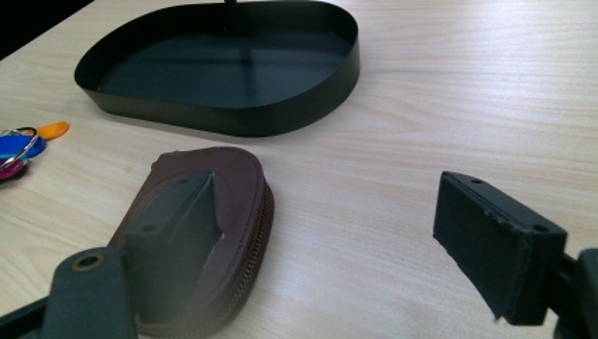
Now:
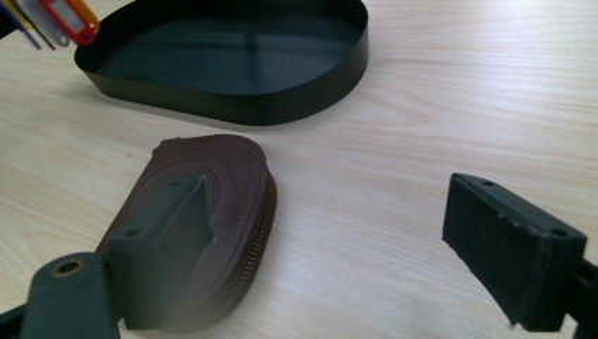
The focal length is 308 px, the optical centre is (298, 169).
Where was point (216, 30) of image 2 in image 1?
[212, 45]
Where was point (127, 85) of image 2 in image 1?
[126, 101]
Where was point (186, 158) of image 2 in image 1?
[185, 171]
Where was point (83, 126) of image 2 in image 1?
[83, 142]
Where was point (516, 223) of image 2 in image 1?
[500, 220]
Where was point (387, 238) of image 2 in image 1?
[382, 242]
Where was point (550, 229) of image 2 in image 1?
[532, 225]
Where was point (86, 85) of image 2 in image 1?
[86, 102]
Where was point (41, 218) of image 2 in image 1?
[42, 234]
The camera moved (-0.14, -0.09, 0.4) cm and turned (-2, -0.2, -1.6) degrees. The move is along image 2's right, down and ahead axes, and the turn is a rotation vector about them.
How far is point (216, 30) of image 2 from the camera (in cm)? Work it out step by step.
Match in image 1: (212, 45)
Lens distortion: small
Corrected for the turn = (212, 45) rotated by (2, 0.2, 1.6) degrees = (216, 30)
Disparity in x = 216 - 216 = 0 px, too small to triangulate
Depth by eye ≈ 32.7 cm
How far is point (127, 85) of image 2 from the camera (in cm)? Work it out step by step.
Match in image 1: (126, 101)
Lens distortion: small
Corrected for the turn = (126, 101) rotated by (2, 0.2, 1.6) degrees = (128, 85)
Disparity in x = 128 - 127 = 1 px, too small to triangulate
Depth by eye ≈ 25.7 cm
